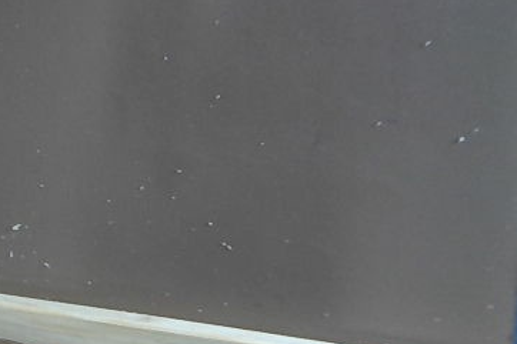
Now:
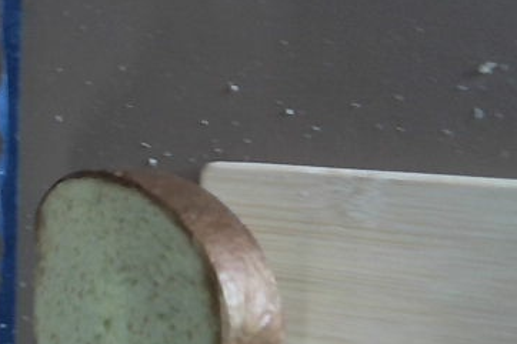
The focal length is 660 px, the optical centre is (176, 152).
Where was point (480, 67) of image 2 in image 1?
[12, 225]
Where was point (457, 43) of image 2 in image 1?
[0, 208]
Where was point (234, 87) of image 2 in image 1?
out of view
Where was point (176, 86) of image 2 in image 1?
out of view
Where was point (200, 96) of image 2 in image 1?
out of view
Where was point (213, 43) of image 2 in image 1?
out of view
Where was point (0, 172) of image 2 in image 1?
out of view
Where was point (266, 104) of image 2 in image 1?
out of view
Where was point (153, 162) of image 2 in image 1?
out of view
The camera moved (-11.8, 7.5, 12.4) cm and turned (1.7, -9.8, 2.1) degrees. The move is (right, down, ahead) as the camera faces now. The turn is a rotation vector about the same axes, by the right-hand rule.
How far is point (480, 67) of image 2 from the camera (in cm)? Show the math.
In image 1: (12, 225)
Lens distortion: small
Corrected for the turn = (12, 225) rotated by (-1.7, 9.8, -2.1) degrees = (131, 247)
Parallax in x = 131 - 480 = -349 px
Pixels from centre = 131 - 176 = -45 px
Depth = (focal length · move right - pixels from centre · move ahead) / parallax = (660 · (-11.8) - (-45) · 12.4) / (-349) = (-7788 - (-558)) / (-349) = -7230 / (-349) = 20.7 cm
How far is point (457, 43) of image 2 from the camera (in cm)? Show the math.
In image 1: (0, 208)
Lens distortion: small
Corrected for the turn = (0, 208) rotated by (-1.7, 9.8, -2.1) degrees = (119, 230)
Parallax in x = 119 - 457 = -338 px
Pixels from centre = 119 - 176 = -57 px
Depth = (focal length · move right - pixels from centre · move ahead) / parallax = (660 · (-11.8) - (-57) · 12.4) / (-338) = (-7788 - (-706.8)) / (-338) = -7081.2 / (-338) = 21.0 cm
